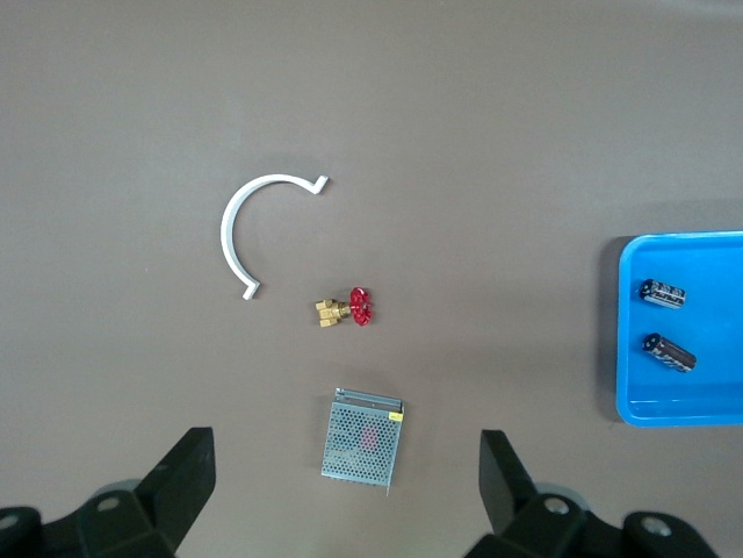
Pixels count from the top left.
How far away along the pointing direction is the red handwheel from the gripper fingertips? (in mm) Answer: 430
